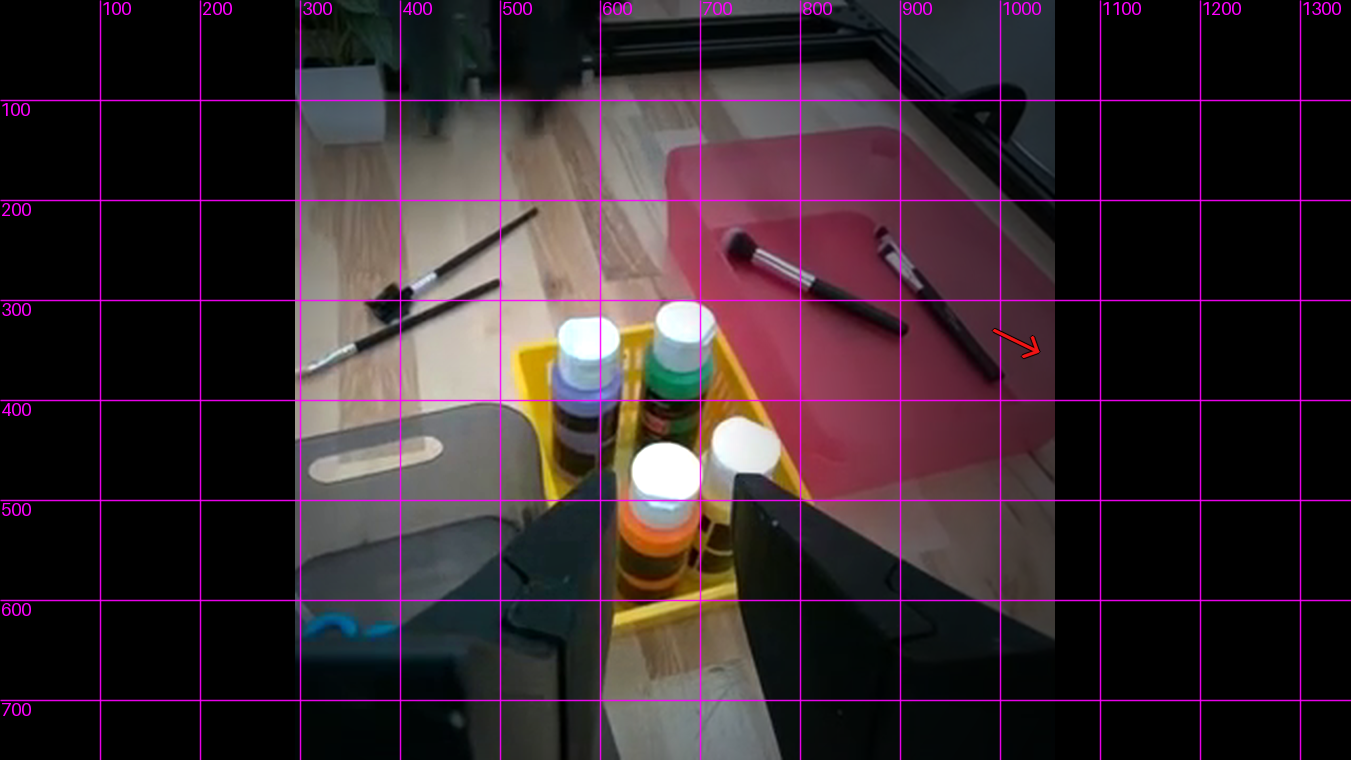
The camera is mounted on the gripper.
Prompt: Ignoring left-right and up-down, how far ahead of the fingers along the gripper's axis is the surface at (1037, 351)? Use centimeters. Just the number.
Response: 30

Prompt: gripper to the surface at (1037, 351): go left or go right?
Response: right

